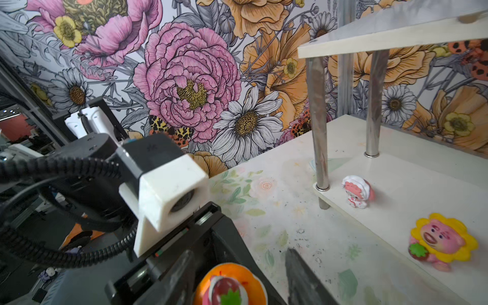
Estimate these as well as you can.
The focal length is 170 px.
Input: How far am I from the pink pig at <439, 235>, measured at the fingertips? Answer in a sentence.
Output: From the end effector fingertips to the pink pig at <439, 235> it is 29.5cm.
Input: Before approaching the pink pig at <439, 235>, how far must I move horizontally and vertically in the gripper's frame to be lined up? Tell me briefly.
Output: You'd move 26.4cm to the right and 9.2cm down.
